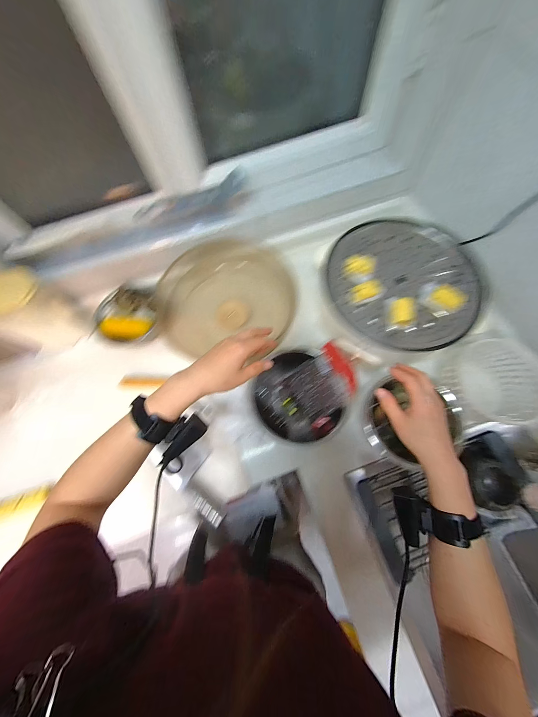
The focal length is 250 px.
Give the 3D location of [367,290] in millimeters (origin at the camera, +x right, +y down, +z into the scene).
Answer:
(215, -149, 545)

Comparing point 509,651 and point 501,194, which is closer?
point 509,651

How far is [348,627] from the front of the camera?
1.580 feet

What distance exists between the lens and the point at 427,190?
68.7cm

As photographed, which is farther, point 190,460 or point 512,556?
point 512,556

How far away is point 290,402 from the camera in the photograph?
58.3cm

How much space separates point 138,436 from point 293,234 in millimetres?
739

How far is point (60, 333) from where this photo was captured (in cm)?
66.4

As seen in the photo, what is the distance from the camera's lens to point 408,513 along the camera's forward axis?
34.7cm

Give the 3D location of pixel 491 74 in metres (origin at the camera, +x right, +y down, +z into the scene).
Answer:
(0.443, -0.564, 0.494)

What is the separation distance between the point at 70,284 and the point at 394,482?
90.8 cm

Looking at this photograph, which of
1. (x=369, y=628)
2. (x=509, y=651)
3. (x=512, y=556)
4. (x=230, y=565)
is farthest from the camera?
(x=512, y=556)

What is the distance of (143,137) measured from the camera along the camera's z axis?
1.703 ft

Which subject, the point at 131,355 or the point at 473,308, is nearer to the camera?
the point at 473,308

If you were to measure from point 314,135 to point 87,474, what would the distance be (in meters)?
0.863

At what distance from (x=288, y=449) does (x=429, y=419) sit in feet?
1.087

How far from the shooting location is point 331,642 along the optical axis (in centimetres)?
26.1

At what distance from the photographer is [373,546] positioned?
524mm

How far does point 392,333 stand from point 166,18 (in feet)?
2.176

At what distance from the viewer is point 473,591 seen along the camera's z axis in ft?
0.941

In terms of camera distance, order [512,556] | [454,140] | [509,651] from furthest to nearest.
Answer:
[512,556] > [454,140] > [509,651]

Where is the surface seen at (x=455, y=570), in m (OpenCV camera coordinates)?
(0.226, 0.257, 0.302)

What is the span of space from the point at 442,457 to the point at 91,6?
2.669 feet
